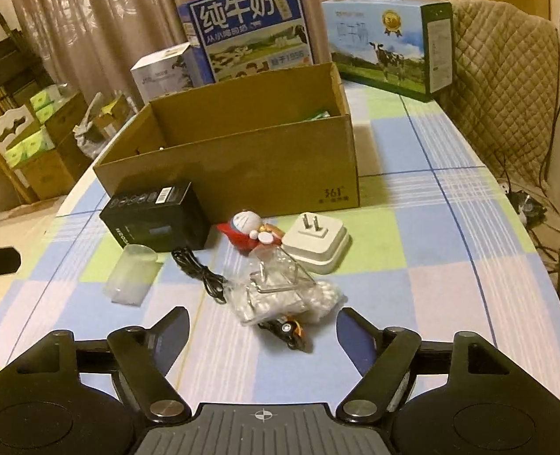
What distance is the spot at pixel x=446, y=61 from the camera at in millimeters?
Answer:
Approximately 557 mm
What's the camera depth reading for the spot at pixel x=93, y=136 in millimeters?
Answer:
Approximately 1217 mm
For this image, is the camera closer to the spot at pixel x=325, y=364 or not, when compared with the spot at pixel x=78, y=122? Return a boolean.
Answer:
True
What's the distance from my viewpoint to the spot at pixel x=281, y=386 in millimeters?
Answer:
Approximately 262 mm
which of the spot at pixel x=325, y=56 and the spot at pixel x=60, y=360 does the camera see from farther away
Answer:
The spot at pixel x=325, y=56
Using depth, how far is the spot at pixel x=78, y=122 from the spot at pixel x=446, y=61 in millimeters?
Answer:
Approximately 1473 mm
